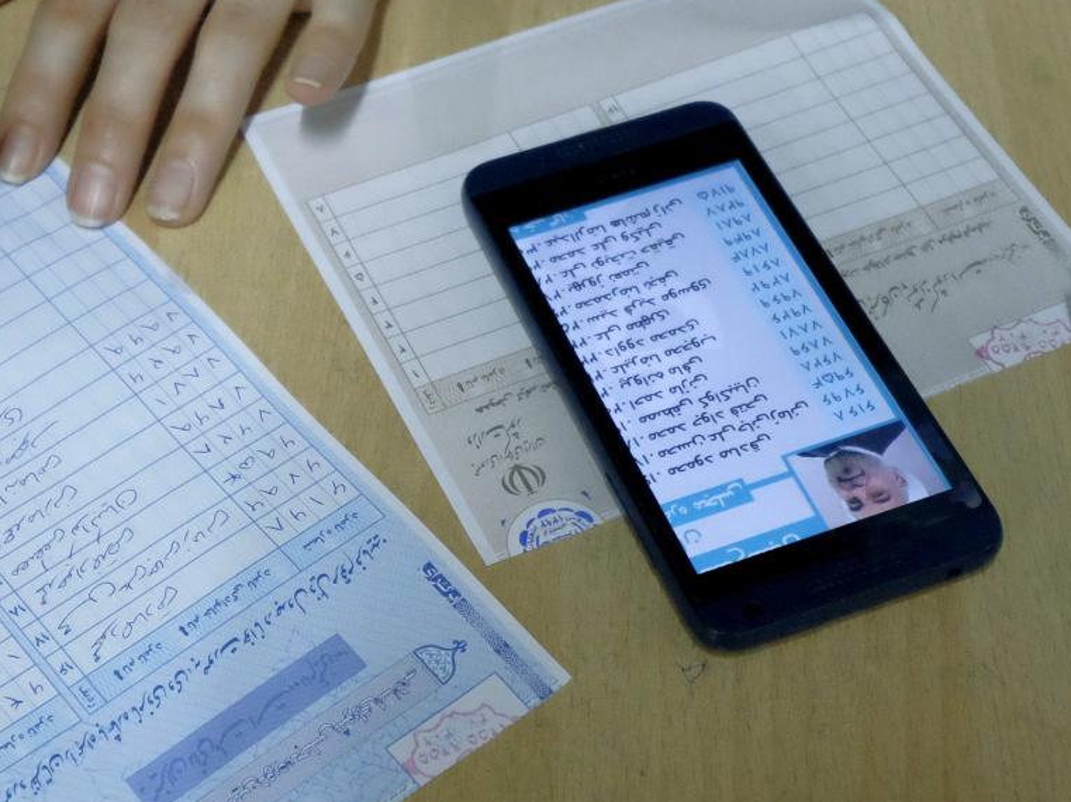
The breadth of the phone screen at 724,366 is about 52 mm.
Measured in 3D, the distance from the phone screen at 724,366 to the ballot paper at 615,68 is 98 mm.
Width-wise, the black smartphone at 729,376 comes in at 63 mm.
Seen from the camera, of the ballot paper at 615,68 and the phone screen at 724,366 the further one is the ballot paper.
